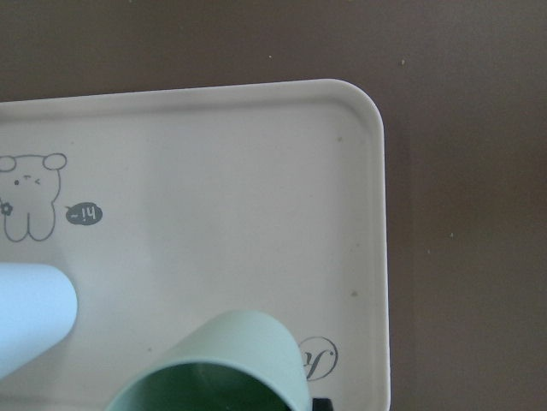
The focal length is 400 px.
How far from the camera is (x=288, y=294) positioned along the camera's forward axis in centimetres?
24.9

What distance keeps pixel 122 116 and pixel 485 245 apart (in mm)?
249

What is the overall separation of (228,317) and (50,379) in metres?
0.145

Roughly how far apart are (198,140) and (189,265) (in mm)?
83

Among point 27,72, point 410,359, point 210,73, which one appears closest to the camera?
point 410,359

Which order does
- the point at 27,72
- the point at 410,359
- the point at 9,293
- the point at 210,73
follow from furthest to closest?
the point at 27,72, the point at 210,73, the point at 410,359, the point at 9,293

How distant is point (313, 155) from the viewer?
0.251 m

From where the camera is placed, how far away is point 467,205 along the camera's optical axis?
0.235m

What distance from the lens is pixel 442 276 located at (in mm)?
236

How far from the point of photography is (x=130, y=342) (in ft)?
0.873

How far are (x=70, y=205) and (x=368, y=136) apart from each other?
20.9cm

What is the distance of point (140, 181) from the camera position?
0.886 ft

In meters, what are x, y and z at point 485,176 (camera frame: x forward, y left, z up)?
(0.234, -0.125, 0.016)

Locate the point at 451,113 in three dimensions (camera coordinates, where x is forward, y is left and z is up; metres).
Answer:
(0.239, -0.107, 0.055)

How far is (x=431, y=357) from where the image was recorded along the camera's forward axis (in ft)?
0.771

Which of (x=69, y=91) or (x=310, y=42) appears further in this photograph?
(x=69, y=91)

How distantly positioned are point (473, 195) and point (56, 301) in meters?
0.267

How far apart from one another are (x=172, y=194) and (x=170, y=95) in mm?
66

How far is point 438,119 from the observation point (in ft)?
0.788

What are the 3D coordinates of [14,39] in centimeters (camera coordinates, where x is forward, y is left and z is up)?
(29.5, 19.5, 12.3)

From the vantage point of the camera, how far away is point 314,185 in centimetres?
25.0

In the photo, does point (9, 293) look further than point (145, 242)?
No

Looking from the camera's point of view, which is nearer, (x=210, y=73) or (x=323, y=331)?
(x=323, y=331)
